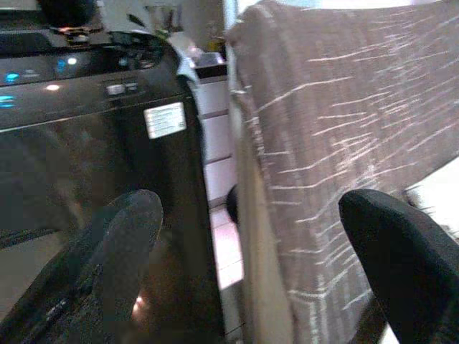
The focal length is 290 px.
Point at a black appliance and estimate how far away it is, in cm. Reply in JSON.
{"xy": [90, 135], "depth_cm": 40.8}
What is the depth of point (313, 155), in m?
0.261
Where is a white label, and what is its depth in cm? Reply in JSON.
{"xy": [165, 120], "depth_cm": 46.9}
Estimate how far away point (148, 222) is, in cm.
9.2
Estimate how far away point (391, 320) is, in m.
0.077
